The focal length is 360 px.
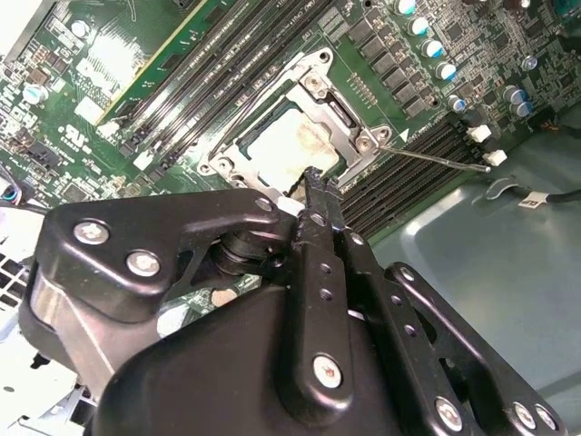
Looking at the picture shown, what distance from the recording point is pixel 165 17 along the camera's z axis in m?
0.18

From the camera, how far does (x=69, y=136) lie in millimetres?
207

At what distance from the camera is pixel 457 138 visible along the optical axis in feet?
0.69

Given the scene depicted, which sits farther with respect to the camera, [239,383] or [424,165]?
[424,165]

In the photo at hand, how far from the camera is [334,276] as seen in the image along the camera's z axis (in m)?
0.09

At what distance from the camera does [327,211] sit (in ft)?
0.45

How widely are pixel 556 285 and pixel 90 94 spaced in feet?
0.82

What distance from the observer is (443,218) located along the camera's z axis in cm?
23.2

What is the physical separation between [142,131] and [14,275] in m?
0.15

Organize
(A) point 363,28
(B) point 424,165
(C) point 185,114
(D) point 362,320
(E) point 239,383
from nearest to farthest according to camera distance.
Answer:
(E) point 239,383
(D) point 362,320
(A) point 363,28
(C) point 185,114
(B) point 424,165

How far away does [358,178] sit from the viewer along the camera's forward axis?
0.23 meters

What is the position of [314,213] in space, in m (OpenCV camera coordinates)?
(0.009, -0.001, 0.130)

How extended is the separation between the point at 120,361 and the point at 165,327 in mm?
269

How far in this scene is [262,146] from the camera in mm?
206

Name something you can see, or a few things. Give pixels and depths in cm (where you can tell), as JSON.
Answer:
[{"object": "capacitors", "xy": [435, 47], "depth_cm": 18.1}, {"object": "thin wire lever", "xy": [435, 159]}]

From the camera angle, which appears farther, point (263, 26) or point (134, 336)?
point (263, 26)

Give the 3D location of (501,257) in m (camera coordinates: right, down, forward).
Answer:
(0.109, 0.021, 0.184)

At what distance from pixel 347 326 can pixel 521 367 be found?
0.370 ft
